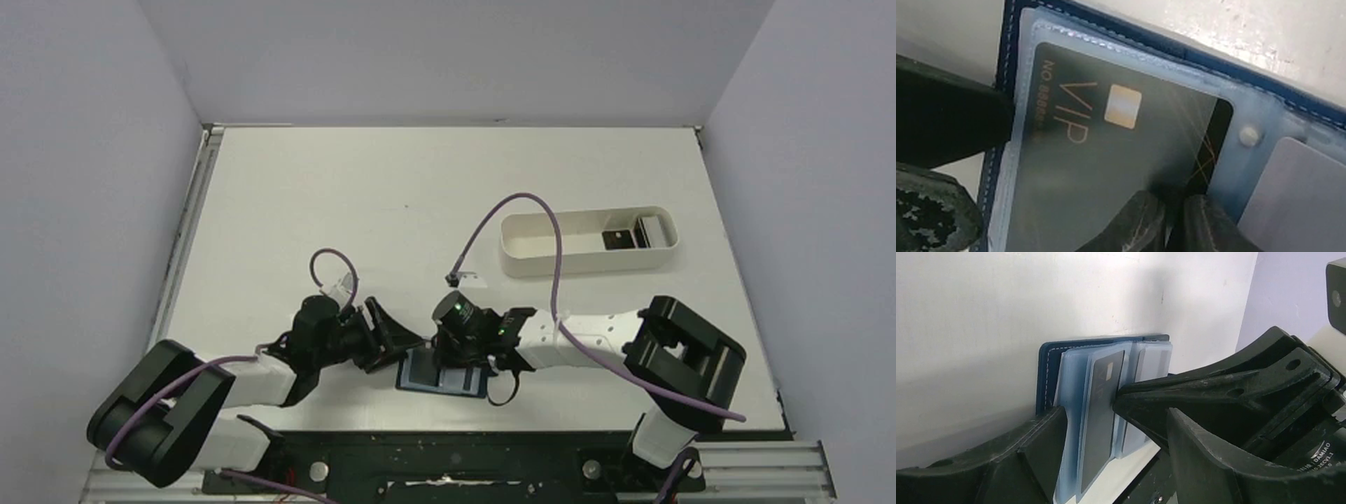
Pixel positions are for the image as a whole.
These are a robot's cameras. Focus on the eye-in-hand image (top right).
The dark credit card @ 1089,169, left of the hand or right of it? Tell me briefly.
Hmm, left.

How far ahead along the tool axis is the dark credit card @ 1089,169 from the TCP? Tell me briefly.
That'd be 1 cm.

